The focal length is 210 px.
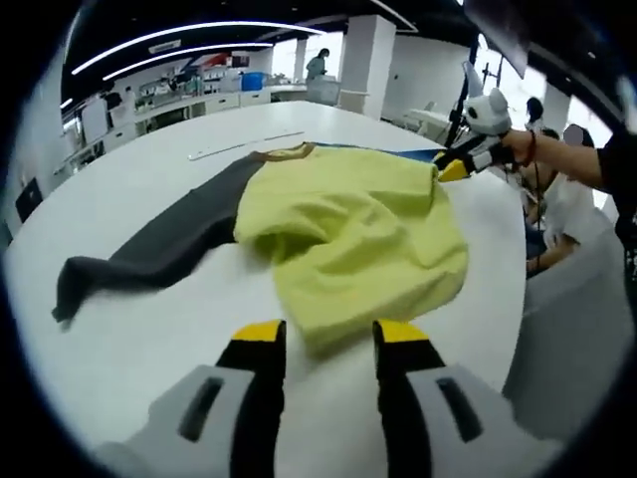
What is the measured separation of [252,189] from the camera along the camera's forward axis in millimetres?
263

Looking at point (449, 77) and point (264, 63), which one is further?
point (264, 63)

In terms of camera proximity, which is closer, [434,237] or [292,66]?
[434,237]

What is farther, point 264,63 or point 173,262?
point 264,63

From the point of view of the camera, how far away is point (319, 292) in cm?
16.4

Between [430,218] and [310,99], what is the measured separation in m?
2.703

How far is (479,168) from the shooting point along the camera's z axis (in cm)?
24.7

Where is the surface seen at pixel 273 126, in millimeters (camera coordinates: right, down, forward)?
(-157, -309, 536)

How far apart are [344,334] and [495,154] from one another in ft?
1.055

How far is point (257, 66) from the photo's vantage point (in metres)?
4.243

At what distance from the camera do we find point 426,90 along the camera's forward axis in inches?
138.46

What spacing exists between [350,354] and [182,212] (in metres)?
0.244

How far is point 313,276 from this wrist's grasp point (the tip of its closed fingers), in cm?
5.1

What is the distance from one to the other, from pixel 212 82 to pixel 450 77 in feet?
18.723

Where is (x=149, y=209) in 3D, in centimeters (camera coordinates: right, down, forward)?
(-25.7, -3.5, 22.1)

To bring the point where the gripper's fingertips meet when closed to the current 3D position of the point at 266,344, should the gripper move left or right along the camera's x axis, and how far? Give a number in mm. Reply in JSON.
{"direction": "left", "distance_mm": 26}

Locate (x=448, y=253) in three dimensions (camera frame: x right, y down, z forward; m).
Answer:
(0.133, 0.021, 0.203)

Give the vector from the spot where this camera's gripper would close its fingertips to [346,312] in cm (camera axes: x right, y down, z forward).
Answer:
(1.7, 0.7, 2.2)

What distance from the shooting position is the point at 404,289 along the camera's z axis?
6.51 inches

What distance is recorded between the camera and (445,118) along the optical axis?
202.1 centimetres

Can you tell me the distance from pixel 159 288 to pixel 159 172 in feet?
0.967

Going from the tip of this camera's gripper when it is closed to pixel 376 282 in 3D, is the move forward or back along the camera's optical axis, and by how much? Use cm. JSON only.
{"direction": "forward", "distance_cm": 5.1}

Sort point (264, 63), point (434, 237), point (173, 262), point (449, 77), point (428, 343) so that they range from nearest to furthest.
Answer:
1. point (428, 343)
2. point (173, 262)
3. point (434, 237)
4. point (449, 77)
5. point (264, 63)

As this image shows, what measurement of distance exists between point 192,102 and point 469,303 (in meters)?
2.580

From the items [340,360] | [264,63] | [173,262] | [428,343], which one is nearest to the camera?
[428,343]

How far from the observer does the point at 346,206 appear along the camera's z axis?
21.8cm

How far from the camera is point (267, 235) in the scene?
0.201m
